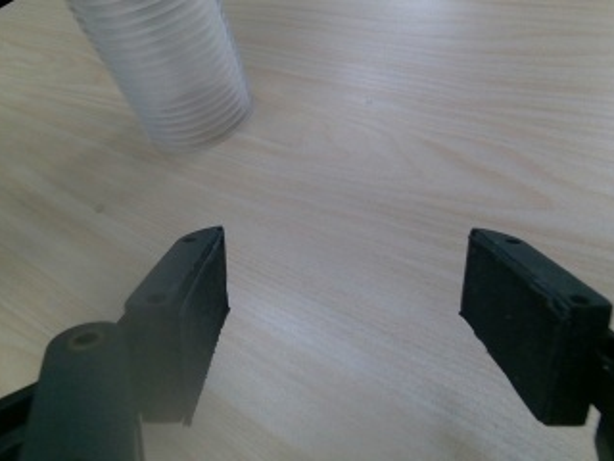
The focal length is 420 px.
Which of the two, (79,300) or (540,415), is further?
(79,300)

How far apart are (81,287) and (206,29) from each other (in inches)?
5.45

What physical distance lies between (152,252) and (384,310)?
4.45 inches

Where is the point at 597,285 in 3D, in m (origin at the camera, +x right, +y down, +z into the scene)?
(0.104, 0.020, 0.147)

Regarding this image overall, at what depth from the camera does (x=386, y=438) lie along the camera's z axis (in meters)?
0.13

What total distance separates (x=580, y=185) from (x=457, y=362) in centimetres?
9.6

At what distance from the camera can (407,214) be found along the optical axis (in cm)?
18.3

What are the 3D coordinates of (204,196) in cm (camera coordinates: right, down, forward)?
(-5.3, -1.7, 21.6)

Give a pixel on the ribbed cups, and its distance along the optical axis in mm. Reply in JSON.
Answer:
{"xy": [165, 66], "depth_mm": 206}

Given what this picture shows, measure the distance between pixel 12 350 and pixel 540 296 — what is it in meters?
0.20

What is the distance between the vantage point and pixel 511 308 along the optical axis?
83 mm

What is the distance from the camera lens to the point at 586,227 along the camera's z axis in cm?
16.2

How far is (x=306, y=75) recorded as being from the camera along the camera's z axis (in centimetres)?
26.7

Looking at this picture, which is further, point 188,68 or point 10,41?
point 10,41

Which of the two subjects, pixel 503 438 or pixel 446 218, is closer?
pixel 503 438

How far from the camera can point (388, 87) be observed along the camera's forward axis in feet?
0.80

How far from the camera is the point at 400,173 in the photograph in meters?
0.20

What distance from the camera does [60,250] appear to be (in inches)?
8.37
